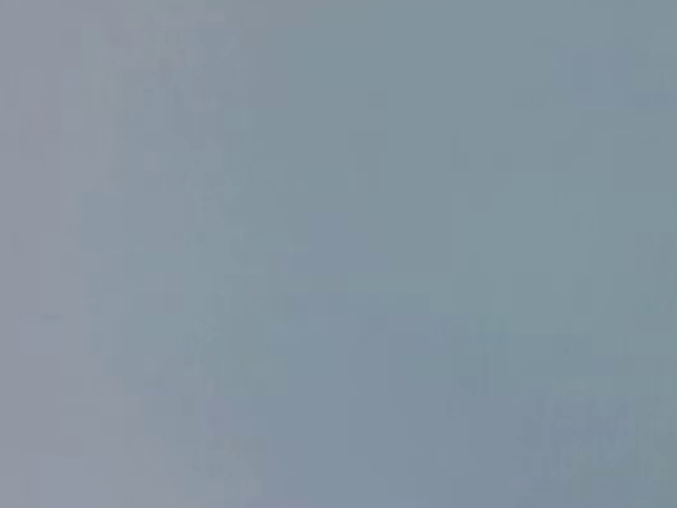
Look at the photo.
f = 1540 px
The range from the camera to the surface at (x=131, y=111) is 495 millimeters.
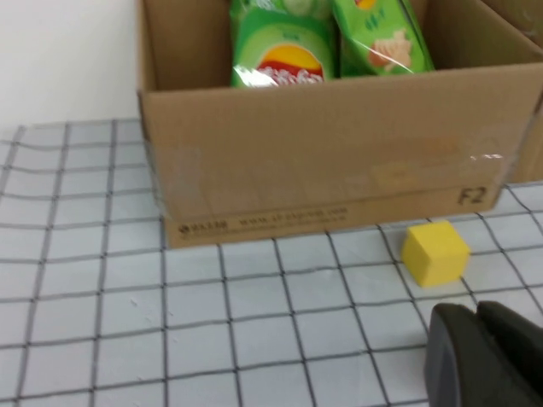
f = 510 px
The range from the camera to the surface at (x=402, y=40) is 475 millimeters.
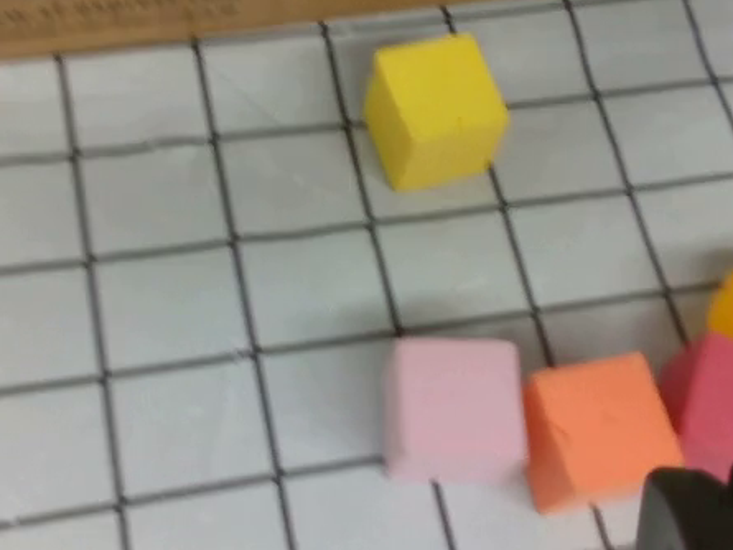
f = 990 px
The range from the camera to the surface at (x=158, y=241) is 344 millimeters.
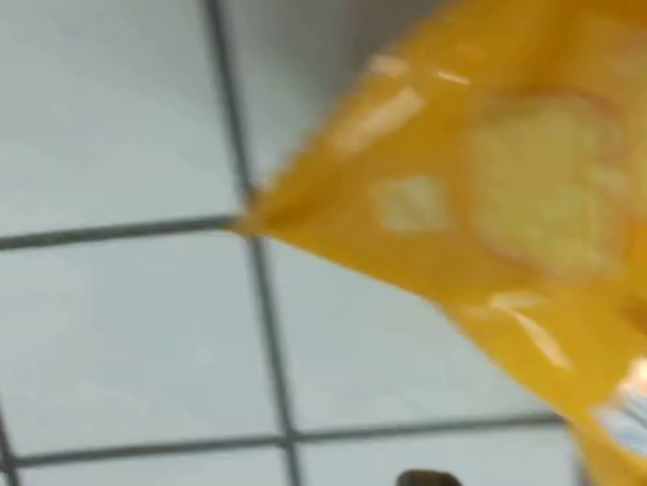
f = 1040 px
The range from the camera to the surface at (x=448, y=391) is 178 millimeters.
